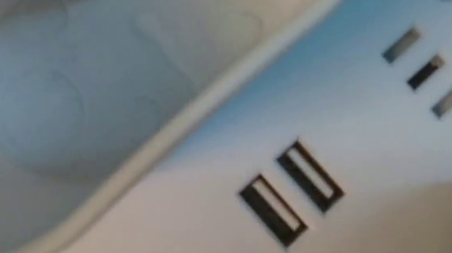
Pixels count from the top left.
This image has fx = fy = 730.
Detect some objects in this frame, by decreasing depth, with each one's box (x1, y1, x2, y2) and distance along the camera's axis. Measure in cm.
1. small black rectangular piece: [383, 27, 421, 64], 11.5 cm
2. small black rectangular piece: [276, 141, 344, 213], 11.4 cm
3. small black rectangular piece: [239, 175, 307, 249], 11.4 cm

